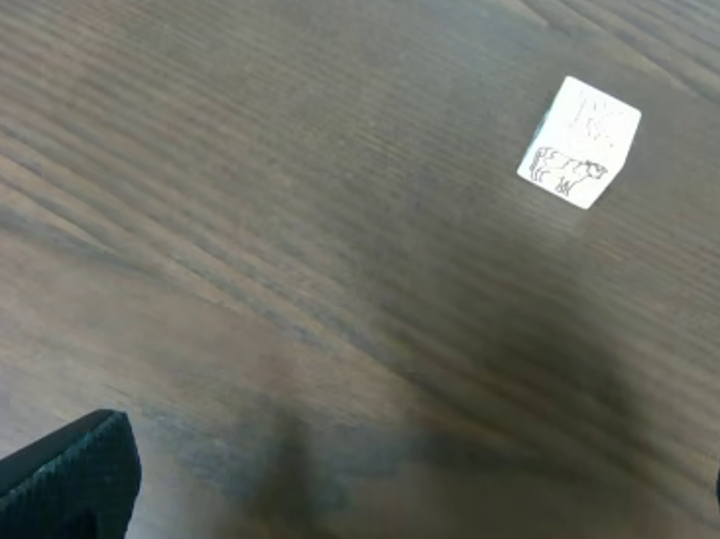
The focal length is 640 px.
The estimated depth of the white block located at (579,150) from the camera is 22 centimetres.
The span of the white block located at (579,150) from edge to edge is 3 centimetres.
